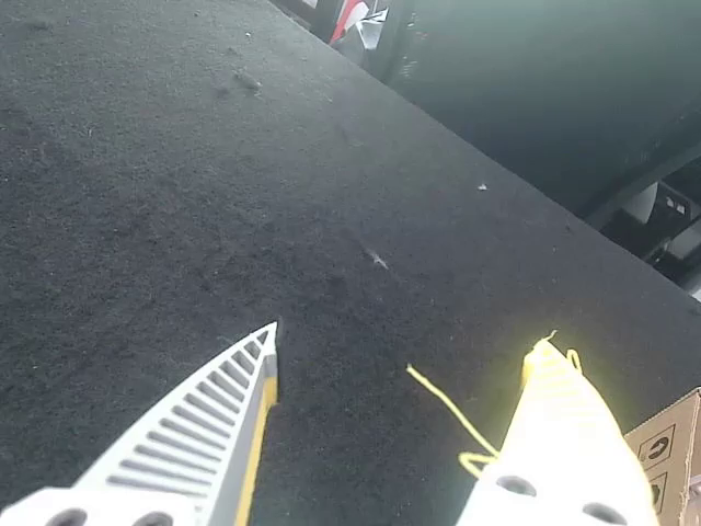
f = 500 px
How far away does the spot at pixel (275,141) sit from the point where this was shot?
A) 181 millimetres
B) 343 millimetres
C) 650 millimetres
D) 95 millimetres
B
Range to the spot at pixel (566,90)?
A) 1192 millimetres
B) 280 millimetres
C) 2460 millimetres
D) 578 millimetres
D
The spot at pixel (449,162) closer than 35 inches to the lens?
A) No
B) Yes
B
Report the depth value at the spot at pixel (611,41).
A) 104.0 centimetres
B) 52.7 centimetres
B
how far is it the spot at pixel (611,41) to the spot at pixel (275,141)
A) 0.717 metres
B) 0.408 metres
B
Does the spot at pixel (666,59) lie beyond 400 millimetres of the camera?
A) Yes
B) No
A
